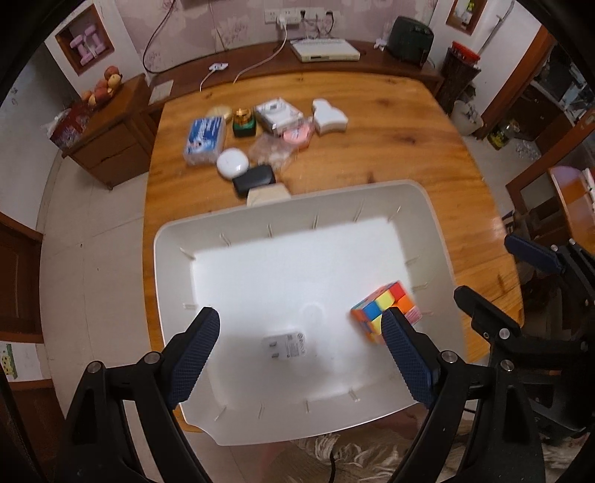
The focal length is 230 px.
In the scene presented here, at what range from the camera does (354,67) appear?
0.837 meters

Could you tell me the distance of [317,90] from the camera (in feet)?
1.258

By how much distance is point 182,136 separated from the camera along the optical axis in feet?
1.135

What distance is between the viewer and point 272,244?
0.294 meters

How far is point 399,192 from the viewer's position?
0.808 ft

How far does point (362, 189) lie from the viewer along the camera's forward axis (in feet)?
0.751

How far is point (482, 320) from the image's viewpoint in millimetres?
95

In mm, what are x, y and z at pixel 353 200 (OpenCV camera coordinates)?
(62, -54, 250)

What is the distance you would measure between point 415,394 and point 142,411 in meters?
0.088

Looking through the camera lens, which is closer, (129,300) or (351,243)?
(351,243)

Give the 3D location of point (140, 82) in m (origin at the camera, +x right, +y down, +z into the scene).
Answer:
(-0.788, -0.832, 0.705)

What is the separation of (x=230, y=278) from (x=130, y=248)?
1004 mm

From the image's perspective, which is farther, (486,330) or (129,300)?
(129,300)

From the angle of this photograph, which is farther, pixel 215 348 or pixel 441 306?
pixel 215 348

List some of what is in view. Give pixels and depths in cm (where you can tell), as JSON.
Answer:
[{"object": "bin", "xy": [167, 238], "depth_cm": 22.1}, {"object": "cube", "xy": [387, 305]}]

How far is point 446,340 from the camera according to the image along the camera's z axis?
215mm

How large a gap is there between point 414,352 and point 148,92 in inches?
54.64

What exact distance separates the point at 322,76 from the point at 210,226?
42.1 cm
